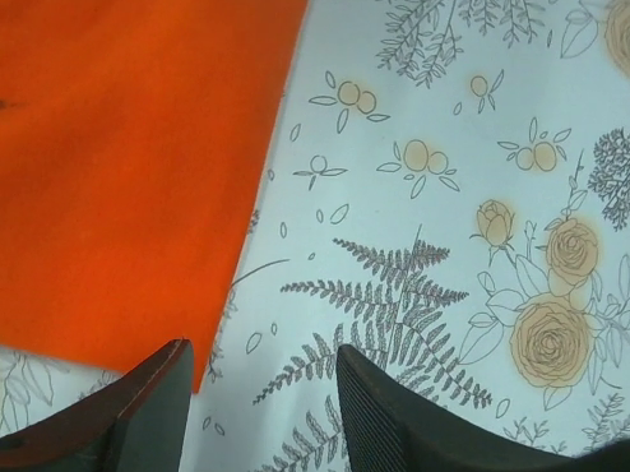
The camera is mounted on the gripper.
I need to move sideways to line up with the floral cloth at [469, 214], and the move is 85 mm right.
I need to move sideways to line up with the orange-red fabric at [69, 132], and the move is 64 mm left.
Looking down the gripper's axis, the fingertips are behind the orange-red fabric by 64 mm.
